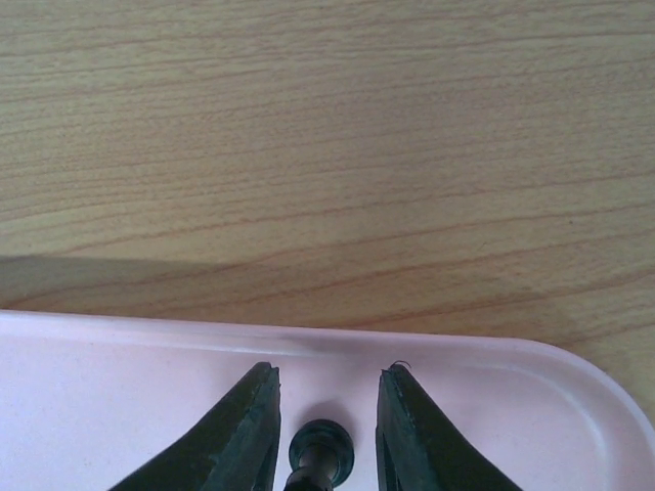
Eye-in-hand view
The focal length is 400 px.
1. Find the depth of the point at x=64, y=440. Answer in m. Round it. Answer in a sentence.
The depth of the point at x=64, y=440 is 0.12 metres.
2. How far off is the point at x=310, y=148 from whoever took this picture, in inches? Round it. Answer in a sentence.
Looking through the camera, the point at x=310, y=148 is about 5 inches away.
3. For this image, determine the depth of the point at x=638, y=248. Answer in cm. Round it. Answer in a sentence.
From where the picture was taken, the point at x=638, y=248 is about 10 centimetres away.
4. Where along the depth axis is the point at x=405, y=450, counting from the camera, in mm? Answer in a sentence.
The point at x=405, y=450 is at a depth of 67 millimetres.
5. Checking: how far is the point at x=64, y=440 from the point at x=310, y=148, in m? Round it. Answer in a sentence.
The direct distance between the point at x=64, y=440 and the point at x=310, y=148 works out to 0.12 metres.
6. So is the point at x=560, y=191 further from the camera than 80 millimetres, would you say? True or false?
true
